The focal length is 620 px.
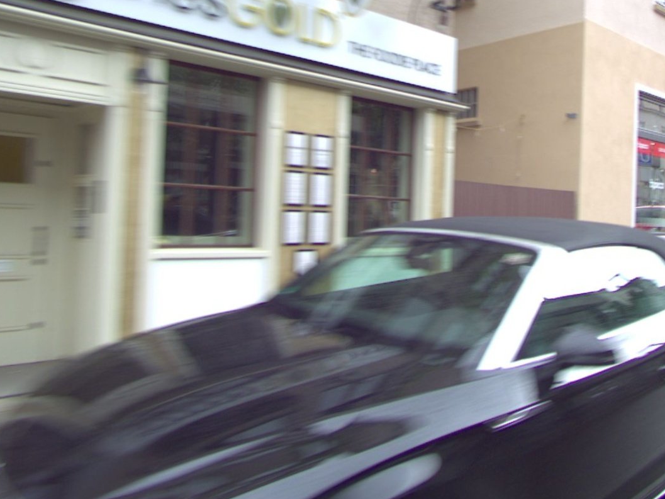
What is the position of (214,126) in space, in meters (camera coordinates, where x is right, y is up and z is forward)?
(-1.04, 1.04, 5.48)

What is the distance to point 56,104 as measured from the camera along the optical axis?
5341 mm

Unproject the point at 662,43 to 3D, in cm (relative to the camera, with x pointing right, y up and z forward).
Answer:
(582, 348, 1054)

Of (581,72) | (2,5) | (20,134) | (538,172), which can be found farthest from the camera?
(538,172)

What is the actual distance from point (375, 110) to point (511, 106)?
3.32m

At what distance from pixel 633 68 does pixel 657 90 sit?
34.3 inches

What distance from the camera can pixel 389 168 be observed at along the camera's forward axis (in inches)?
270

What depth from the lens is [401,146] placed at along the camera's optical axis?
733 cm

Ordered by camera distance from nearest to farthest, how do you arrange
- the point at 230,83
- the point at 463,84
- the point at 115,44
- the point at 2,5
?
the point at 2,5 < the point at 115,44 < the point at 230,83 < the point at 463,84

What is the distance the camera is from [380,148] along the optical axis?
6668 mm

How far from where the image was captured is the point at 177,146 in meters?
12.4

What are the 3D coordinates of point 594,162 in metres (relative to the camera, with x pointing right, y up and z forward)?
(4.02, 1.28, 9.33)

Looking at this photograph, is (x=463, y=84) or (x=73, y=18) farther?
(x=463, y=84)

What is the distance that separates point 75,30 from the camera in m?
4.53

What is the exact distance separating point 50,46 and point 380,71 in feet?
10.5

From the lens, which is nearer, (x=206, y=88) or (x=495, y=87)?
(x=206, y=88)

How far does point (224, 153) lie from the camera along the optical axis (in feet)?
18.3

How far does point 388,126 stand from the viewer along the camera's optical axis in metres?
7.63

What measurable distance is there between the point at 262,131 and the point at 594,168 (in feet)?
19.2

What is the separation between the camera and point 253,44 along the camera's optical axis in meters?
5.47

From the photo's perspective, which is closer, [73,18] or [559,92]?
[73,18]

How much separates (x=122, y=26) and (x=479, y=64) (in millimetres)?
7351

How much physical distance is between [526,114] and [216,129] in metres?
6.08
